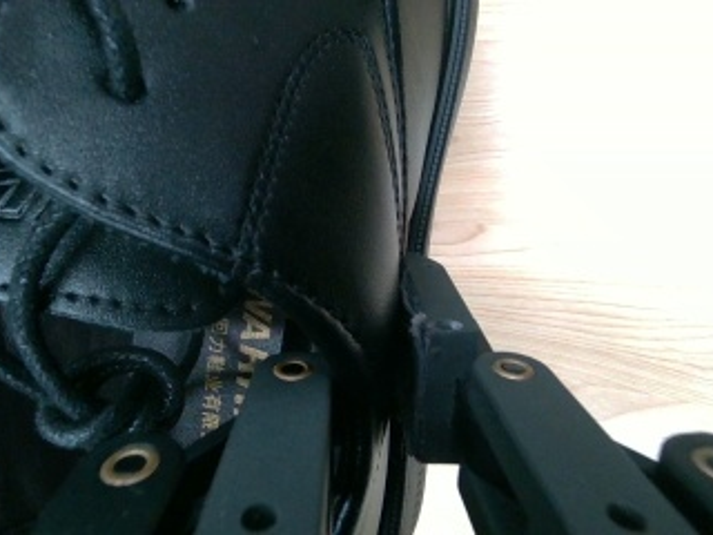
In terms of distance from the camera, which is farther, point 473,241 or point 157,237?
point 473,241

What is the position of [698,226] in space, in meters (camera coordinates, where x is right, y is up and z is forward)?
(0.191, 0.023, 0.278)

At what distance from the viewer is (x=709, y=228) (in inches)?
10.87

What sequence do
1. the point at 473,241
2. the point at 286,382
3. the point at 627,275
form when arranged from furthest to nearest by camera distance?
1. the point at 473,241
2. the point at 627,275
3. the point at 286,382

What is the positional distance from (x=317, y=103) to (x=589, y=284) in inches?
10.92

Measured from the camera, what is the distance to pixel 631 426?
0.988 ft

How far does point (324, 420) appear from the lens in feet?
0.219

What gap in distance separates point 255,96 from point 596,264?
0.285m

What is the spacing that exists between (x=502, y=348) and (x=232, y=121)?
0.299 m

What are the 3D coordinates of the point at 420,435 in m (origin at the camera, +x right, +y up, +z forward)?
(0.011, -0.028, 0.082)

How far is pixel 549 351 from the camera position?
31.7 centimetres

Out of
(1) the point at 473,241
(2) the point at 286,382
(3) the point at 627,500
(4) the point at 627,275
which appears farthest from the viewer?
(1) the point at 473,241

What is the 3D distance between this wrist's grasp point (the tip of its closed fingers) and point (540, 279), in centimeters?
23.1

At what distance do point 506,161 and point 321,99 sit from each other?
10.47 inches

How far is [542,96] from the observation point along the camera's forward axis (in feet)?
0.985

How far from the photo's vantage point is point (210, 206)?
6.2 centimetres

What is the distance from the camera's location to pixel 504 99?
30.9 cm

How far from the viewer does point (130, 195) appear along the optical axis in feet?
0.192

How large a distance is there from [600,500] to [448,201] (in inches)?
11.45

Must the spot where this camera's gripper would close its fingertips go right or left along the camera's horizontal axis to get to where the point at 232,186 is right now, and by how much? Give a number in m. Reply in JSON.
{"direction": "left", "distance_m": 0.020}

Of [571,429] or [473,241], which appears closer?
[571,429]

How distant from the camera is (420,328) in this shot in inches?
3.26

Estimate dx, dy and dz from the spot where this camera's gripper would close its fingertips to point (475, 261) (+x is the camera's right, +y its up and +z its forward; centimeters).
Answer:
(7.6, 1.0, 21.7)

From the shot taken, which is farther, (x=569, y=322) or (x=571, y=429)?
(x=569, y=322)

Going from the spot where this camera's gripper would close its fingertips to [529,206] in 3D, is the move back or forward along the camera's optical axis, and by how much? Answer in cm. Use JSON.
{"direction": "forward", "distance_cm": 19.9}

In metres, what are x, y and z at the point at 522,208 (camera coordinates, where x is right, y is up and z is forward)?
(0.105, 0.038, 0.313)

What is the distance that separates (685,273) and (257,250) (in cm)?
29.7
